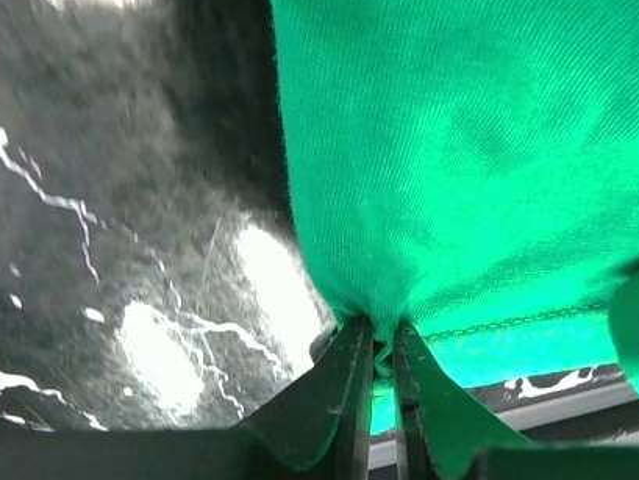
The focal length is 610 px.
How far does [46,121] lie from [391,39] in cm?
5.8

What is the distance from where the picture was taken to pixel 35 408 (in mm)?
160

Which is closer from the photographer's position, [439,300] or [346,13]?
[346,13]

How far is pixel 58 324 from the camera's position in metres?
0.139

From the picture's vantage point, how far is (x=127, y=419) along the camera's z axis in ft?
0.550

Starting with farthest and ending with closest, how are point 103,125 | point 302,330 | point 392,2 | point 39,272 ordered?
point 302,330
point 39,272
point 103,125
point 392,2

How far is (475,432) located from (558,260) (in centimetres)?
6.5

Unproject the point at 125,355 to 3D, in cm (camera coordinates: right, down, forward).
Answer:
(-4.5, 2.7, 14.9)

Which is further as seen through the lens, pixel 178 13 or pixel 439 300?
pixel 439 300

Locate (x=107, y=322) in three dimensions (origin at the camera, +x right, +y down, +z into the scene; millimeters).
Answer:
(-47, 19, 141)

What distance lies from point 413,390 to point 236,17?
0.216 feet

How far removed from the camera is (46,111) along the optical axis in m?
0.105

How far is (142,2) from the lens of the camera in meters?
0.094

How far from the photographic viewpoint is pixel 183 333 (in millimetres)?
146

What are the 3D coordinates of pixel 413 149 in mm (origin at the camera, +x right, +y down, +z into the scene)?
(16, -16, 105)

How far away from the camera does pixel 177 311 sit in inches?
5.53

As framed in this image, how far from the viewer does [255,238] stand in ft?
0.418

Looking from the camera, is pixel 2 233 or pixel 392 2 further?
pixel 2 233

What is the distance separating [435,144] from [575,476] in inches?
3.06

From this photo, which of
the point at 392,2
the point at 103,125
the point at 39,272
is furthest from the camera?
the point at 39,272

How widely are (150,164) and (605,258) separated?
98 mm

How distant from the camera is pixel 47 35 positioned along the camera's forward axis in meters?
0.096

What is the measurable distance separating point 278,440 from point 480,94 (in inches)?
2.43
